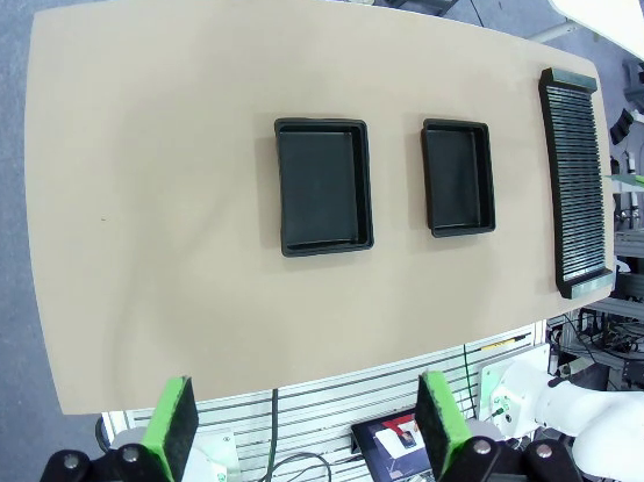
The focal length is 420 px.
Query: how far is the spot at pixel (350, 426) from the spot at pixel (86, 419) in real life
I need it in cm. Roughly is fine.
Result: 107 cm
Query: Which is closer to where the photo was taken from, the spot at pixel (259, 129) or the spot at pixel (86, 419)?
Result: the spot at pixel (259, 129)
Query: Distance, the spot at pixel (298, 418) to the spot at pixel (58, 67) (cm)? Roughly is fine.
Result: 74 cm
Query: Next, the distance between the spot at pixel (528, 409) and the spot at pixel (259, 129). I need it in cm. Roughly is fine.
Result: 85 cm
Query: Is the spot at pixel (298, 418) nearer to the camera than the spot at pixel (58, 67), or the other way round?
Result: the spot at pixel (58, 67)
